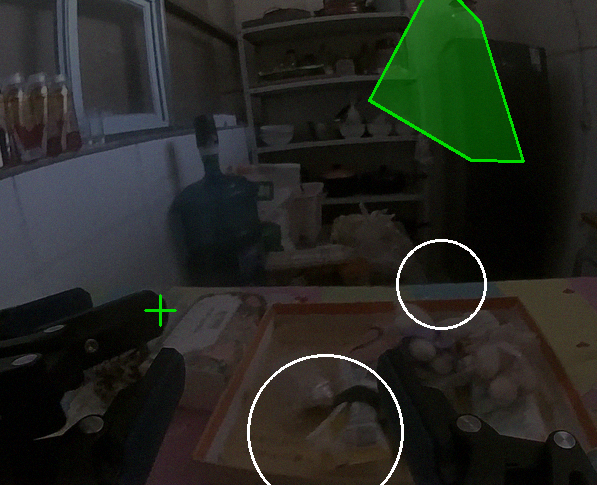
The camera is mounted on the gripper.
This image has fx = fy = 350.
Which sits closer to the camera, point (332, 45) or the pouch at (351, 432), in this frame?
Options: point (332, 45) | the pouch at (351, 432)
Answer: the pouch at (351, 432)
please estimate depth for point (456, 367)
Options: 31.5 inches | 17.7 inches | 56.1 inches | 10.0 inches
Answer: 10.0 inches
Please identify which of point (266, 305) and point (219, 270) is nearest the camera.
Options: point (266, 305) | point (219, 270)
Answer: point (266, 305)
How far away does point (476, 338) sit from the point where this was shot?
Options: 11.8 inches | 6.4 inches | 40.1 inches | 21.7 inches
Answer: 11.8 inches
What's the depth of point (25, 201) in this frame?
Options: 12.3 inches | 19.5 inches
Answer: 19.5 inches
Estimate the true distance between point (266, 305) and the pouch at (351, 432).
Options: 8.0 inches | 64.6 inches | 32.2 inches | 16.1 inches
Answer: 8.0 inches
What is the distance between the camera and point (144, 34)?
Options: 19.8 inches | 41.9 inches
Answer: 41.9 inches
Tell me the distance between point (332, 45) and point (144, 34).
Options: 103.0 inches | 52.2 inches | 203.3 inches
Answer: 52.2 inches
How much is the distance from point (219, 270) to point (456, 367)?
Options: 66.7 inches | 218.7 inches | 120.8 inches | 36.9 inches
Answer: 36.9 inches
